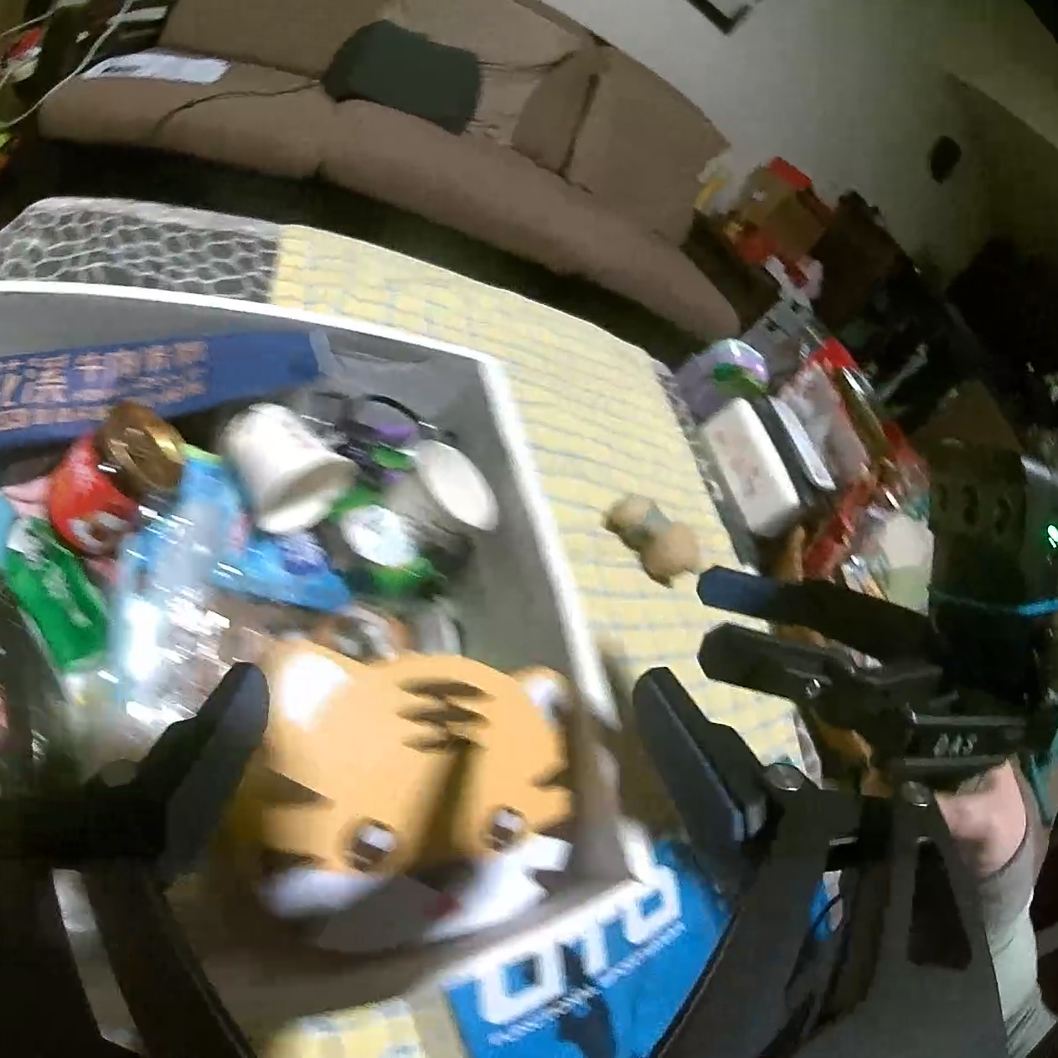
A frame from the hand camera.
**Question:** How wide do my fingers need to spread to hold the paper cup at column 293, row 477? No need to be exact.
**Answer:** Around 41 mm.

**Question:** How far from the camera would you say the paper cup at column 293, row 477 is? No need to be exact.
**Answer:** Around 213 mm.

